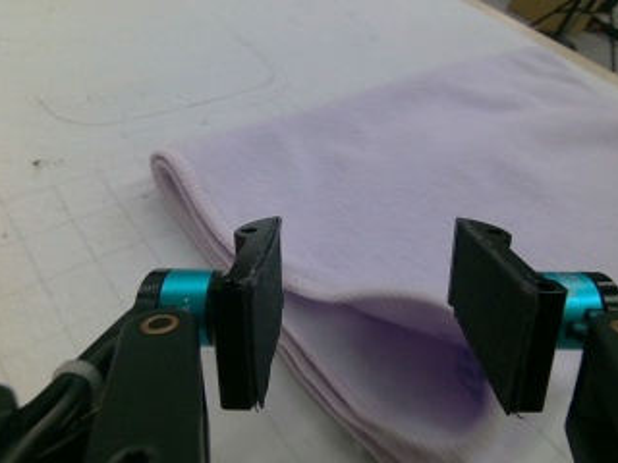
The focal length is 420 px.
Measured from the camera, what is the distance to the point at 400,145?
0.261 metres

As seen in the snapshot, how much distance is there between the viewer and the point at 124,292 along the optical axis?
6.41 inches

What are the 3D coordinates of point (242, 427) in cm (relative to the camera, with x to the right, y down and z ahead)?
(-2.2, 6.4, 13.8)

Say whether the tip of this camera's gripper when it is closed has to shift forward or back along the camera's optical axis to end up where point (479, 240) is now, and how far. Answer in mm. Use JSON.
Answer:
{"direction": "back", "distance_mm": 22}

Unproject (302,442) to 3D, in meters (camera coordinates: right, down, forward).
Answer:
(-0.002, 0.070, 0.139)

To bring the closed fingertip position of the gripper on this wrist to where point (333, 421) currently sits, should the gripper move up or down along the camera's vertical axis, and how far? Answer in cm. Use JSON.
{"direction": "down", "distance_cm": 5.9}

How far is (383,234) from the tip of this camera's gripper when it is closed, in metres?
0.096

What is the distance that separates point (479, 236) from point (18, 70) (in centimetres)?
26.7

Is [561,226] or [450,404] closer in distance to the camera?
[450,404]

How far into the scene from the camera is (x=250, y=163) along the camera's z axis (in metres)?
0.220

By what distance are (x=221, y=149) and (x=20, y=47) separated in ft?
0.488

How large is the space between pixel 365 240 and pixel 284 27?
0.229 metres

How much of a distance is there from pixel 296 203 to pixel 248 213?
0.026 metres

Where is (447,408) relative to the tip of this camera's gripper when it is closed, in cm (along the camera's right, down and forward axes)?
(3.4, 5.5, 3.2)

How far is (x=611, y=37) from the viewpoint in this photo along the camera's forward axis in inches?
99.65

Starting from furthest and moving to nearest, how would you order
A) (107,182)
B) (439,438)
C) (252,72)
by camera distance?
(252,72)
(107,182)
(439,438)

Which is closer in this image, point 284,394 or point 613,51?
point 284,394

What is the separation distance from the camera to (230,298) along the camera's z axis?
74mm

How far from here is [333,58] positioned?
0.324 metres

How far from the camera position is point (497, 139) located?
0.950ft

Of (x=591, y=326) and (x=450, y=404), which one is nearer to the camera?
(x=591, y=326)

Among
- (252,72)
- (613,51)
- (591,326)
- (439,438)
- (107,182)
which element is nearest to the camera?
(591,326)

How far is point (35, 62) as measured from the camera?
0.250 meters

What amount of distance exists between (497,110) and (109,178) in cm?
27.8

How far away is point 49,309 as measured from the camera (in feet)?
0.502

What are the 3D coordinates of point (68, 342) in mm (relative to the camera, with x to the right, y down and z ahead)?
(-82, 38, 146)

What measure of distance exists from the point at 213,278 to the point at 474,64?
0.345m
